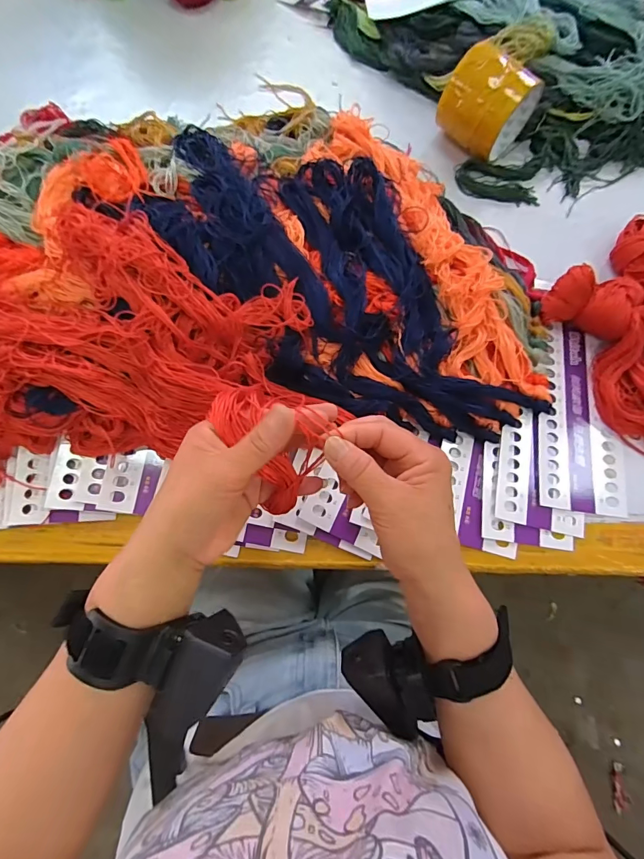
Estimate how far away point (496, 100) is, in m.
0.425
